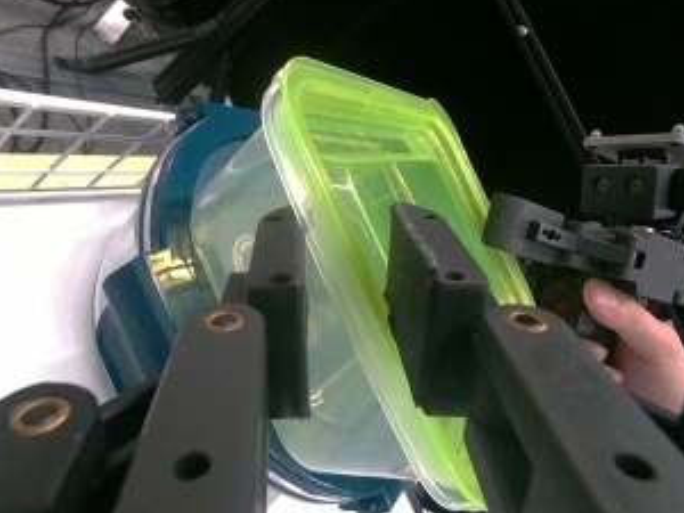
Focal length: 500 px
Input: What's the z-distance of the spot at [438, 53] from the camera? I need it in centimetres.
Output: 128.3
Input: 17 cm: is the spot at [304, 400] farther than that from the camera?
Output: no
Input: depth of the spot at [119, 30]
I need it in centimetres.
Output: 154.0
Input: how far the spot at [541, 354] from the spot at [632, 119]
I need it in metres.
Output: 1.328
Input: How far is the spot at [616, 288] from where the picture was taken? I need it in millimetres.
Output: 257
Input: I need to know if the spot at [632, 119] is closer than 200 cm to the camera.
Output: yes
